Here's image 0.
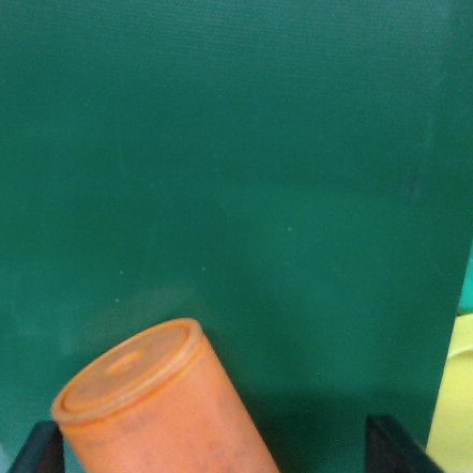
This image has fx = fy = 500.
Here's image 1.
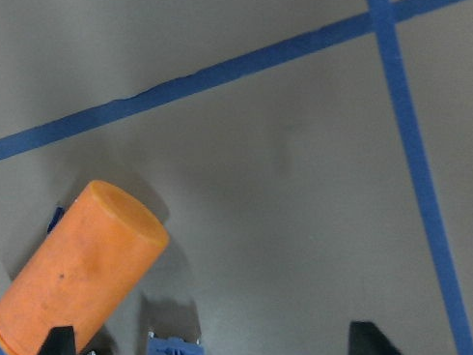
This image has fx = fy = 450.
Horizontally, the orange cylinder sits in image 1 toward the left.
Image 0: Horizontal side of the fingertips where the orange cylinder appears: left
